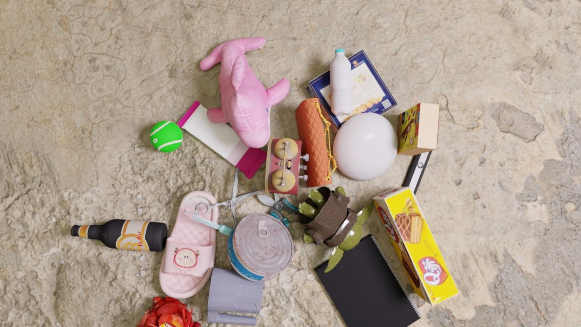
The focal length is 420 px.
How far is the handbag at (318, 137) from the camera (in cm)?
86.1
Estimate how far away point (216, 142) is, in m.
0.886
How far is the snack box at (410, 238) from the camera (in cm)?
86.1
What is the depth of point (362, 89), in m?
0.887
